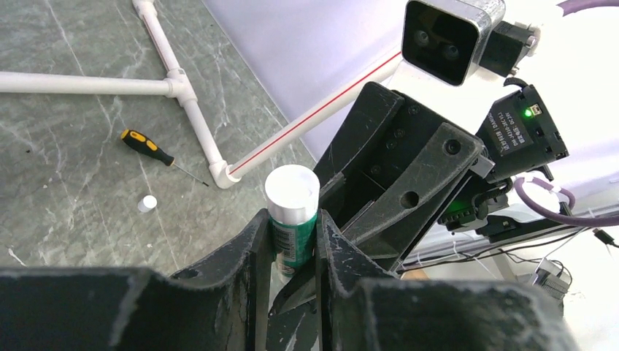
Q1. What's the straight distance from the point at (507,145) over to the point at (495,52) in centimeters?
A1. About 8.6 cm.

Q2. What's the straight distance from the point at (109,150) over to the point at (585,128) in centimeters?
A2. About 92.8 cm.

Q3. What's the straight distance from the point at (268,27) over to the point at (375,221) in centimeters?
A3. About 76.4 cm.

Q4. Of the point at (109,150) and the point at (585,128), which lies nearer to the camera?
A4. The point at (109,150).

